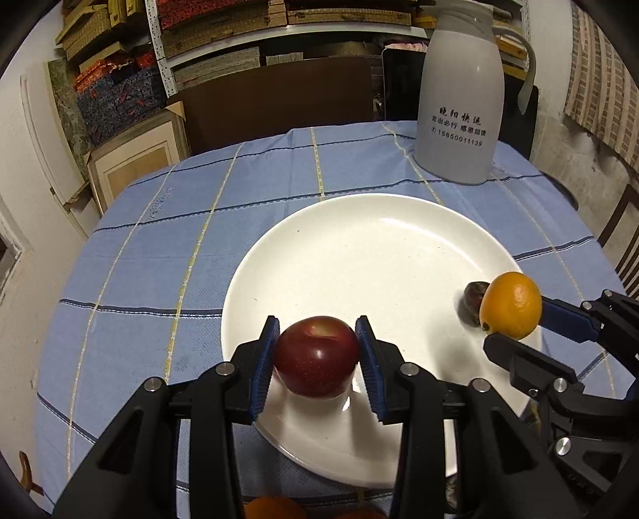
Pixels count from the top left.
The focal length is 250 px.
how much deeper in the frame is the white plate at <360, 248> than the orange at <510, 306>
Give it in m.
around 0.147 metres

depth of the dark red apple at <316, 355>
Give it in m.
around 0.093 metres

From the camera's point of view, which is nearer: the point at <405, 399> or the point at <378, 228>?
the point at <405, 399>

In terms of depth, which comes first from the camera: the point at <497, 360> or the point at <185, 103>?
the point at <497, 360>

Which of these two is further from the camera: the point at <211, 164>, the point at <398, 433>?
the point at <211, 164>

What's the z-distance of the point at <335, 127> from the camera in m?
around 0.476 metres

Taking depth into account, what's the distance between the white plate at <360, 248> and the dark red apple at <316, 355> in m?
around 0.157 metres

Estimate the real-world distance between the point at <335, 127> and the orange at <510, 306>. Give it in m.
around 0.502 metres

